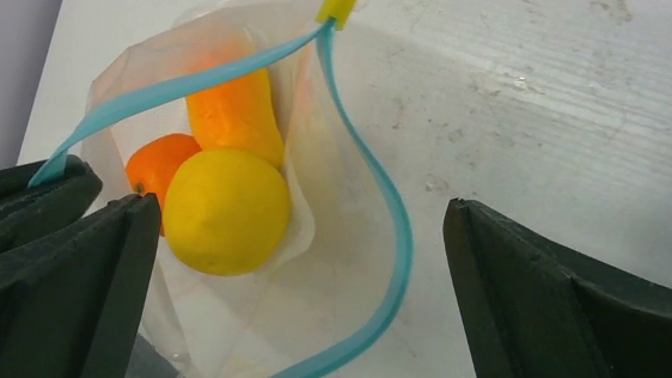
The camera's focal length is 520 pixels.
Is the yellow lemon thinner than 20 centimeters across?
Yes
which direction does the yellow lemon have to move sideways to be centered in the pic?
Right
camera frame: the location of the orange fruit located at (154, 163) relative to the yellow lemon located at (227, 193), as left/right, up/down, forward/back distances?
Left 5.8 centimeters, up 1.5 centimeters, forward 5.1 centimeters
